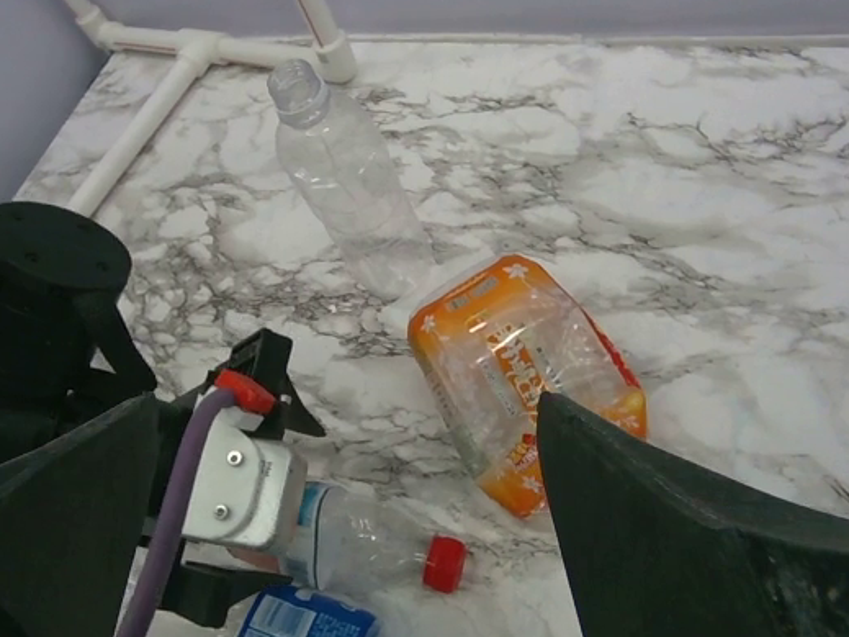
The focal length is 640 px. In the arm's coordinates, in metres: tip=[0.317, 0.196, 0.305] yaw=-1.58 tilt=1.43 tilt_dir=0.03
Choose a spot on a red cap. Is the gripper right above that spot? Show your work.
Red cap: at (447, 559)
Going straight down, the gripper lands at: (511, 599)
Gap right in the picture ≈ -0.031 m
Gap up in the picture ≈ 0.020 m
Picture right, in the arm's axes = (cos(yaw), sin(yaw)) = (cos(-1.58), sin(-1.58)) = (-0.009, -1.000)
Picture up, in the arm's axes = (-sin(yaw), cos(yaw)) = (1.000, -0.009)
Move = gap right × picture right + gap up × picture up = -0.031 × (-0.009, -1.000) + 0.020 × (1.000, -0.009) = (0.020, 0.031) m
Target = tip + move = (0.317, 0.196) + (0.020, 0.031) = (0.337, 0.227) m
Length of the move = √(0.020² + 0.031²) = 0.037 m
Lined up (within 0.02 m)? 0.037 ≥ 0.02, so no
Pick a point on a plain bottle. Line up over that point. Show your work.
Plain bottle: at (334, 154)
Going straight down, the gripper lands at: (511, 599)
Gap right in the picture ≈ -0.052 m
Gap up in the picture ≈ 0.221 m
Picture right, in the arm's axes = (cos(yaw), sin(yaw)) = (cos(-1.58), sin(-1.58)) = (-0.009, -1.000)
Picture up, in the arm's axes = (-sin(yaw), cos(yaw)) = (1.000, -0.009)
Move = gap right × picture right + gap up × picture up = -0.052 × (-0.009, -1.000) + 0.221 × (1.000, -0.009) = (0.221, 0.050) m
Target = tip + move = (0.317, 0.196) + (0.221, 0.050) = (0.538, 0.246) m
Length of the move = √(0.221² + 0.050²) = 0.227 m
Lined up before moving (within 0.02 m)? 0.227 ≥ 0.02, so no
